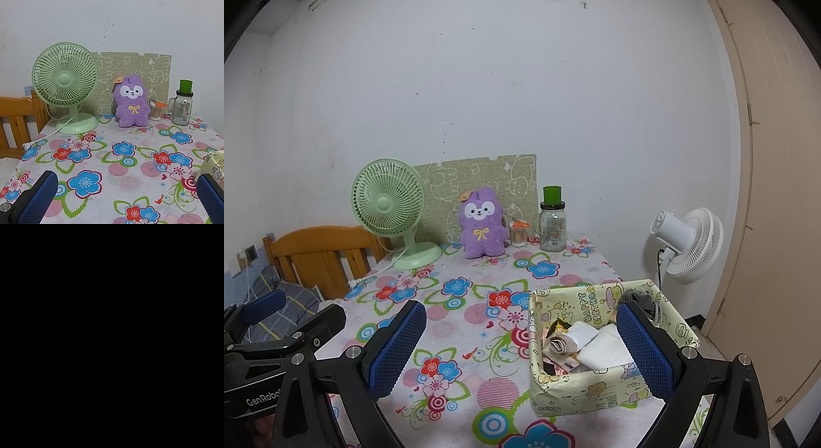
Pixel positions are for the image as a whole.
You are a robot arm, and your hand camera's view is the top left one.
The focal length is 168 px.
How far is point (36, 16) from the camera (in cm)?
54.3
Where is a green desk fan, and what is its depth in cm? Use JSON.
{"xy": [66, 87], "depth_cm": 48.1}
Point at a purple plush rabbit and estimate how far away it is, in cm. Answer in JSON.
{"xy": [131, 101], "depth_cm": 64.1}
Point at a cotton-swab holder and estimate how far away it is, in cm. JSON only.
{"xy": [156, 111], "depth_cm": 70.6}
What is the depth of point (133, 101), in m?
0.641
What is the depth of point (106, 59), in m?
0.676
